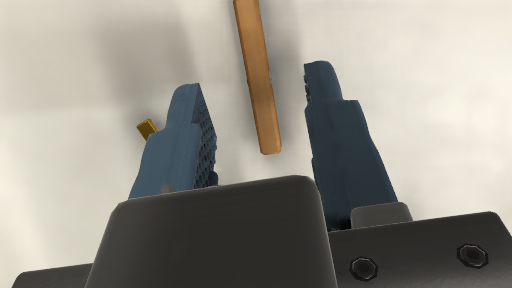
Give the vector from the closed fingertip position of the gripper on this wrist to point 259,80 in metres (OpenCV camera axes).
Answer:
(0.001, -0.011, 0.016)

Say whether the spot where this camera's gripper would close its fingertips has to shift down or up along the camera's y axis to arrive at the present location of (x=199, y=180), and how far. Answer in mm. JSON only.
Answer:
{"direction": "down", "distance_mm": 28}

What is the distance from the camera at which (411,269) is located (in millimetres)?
65

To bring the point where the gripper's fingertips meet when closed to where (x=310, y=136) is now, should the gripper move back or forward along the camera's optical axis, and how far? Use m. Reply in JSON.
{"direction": "back", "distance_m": 0.042}

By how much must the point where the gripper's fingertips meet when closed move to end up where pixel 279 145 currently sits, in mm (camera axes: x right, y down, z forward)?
(11, 17, 27)

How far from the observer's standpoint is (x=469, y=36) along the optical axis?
17.1 cm

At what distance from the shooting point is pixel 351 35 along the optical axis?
0.574 feet

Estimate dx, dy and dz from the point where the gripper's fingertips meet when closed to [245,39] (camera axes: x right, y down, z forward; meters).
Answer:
(-0.005, -0.028, 0.010)

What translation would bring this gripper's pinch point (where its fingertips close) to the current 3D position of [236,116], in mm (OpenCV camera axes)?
(-10, 3, 35)

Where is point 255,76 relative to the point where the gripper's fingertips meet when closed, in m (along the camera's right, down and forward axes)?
(-0.001, -0.013, 0.015)

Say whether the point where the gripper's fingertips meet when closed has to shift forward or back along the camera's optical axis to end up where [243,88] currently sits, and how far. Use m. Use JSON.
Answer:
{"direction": "forward", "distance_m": 0.030}

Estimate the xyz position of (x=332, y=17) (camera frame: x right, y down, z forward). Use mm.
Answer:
(34, -56, 173)

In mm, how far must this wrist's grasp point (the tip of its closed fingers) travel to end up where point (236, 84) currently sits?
33

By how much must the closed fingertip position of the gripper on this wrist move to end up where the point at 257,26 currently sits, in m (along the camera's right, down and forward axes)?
(0.000, -0.033, 0.008)

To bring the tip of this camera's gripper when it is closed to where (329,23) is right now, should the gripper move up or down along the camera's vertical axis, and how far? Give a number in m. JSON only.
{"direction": "up", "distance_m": 0.037}

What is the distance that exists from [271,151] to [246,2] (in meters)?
0.067

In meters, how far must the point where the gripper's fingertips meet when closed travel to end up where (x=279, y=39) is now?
0.039

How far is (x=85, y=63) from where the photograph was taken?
0.189 meters
